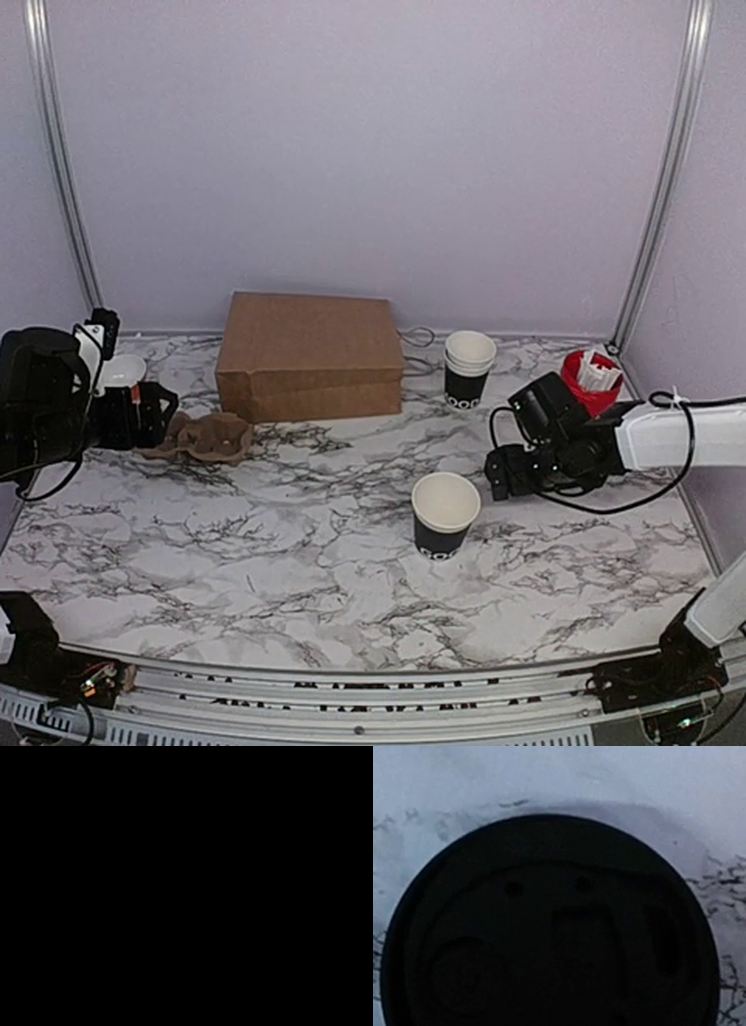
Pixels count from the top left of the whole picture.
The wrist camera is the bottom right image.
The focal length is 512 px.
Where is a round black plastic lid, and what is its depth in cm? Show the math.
Location: (550, 998)
Edges: (381, 983), (720, 983)
Span in pixels = 720 - 381 = 339 px
Real span ~ 8.3 cm
Depth = focal length * real span / span in pixels = 512 * 8.3 / 339 = 12.5 cm
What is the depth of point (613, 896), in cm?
12.0
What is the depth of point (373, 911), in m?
0.143
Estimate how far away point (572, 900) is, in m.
0.120
